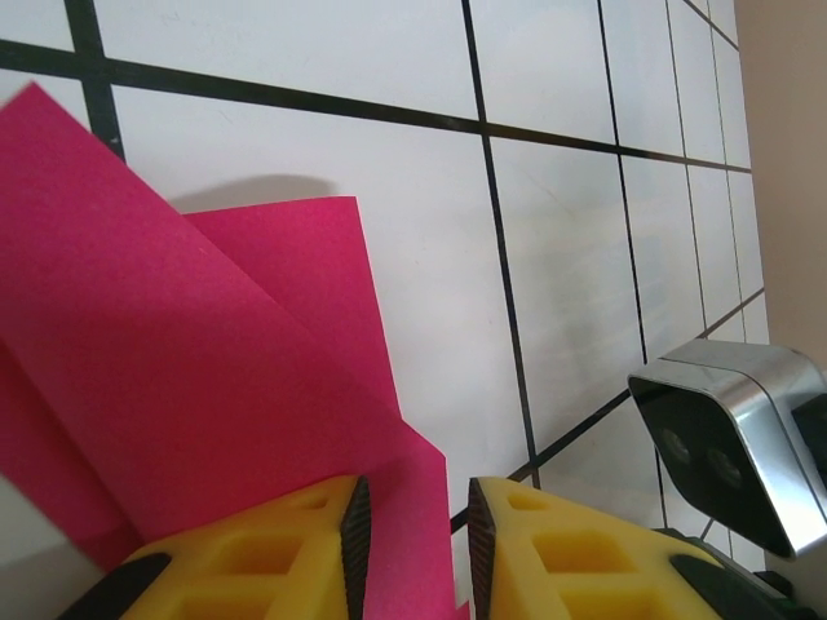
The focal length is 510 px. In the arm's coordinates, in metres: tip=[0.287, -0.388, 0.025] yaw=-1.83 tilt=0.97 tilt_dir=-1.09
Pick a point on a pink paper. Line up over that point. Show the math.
Pink paper: pixel (204, 407)
Where the gripper would land: (387, 492)
Gap right in the image: about -0.037 m
Gap up in the image: about 0.017 m
Image right, in the arm's axes = (cos(yaw), sin(yaw)) = (cos(-1.83), sin(-1.83)) = (-0.256, -0.967)
Image up, in the arm's axes = (-sin(yaw), cos(yaw)) = (0.967, -0.256)
Move = gap right * image right + gap up * image up = -0.037 * (-0.256, -0.967) + 0.017 * (0.967, -0.256) = (0.026, 0.031) m
New position = tip + move = (0.287, -0.388) + (0.026, 0.031) = (0.313, -0.357) m
Length of the move = sqrt(0.026^2 + 0.031^2) = 0.040 m
Lined up before moving (within 0.02 m)? 0.040 >= 0.02, so no
